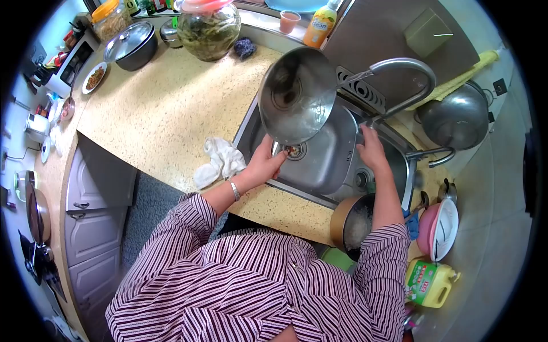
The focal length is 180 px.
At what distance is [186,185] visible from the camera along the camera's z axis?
18.00 inches

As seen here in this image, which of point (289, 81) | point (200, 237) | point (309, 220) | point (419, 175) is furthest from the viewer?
point (419, 175)

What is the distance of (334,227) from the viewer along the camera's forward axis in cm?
48.7

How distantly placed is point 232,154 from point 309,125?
0.738 feet

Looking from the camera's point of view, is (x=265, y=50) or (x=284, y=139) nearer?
(x=284, y=139)

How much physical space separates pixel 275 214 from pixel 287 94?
0.33 metres

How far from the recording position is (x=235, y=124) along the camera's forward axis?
1.633 feet

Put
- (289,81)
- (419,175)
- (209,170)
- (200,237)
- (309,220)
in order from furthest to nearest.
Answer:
(419,175) > (309,220) > (209,170) > (289,81) > (200,237)

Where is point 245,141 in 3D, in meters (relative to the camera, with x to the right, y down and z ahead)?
(-0.069, -0.090, 0.505)

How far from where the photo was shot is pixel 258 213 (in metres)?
0.48

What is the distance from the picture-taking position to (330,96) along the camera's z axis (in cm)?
43.1

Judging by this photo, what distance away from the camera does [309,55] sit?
34.3 centimetres

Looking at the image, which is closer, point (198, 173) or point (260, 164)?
point (260, 164)

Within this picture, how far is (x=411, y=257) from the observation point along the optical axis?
22.20 inches

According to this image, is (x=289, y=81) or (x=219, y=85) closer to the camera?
(x=289, y=81)

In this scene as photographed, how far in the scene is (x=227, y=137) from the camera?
1.606 ft

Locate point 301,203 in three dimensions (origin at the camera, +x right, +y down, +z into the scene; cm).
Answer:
(9.3, 9.0, 50.2)

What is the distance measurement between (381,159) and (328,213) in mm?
235

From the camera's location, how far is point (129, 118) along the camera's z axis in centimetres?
44.5

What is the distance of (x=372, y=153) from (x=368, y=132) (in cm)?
8.4

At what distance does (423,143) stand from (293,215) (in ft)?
2.51

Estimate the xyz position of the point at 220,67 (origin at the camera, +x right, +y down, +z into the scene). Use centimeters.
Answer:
(-17.0, -36.5, 51.2)

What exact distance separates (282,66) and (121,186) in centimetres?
118.9
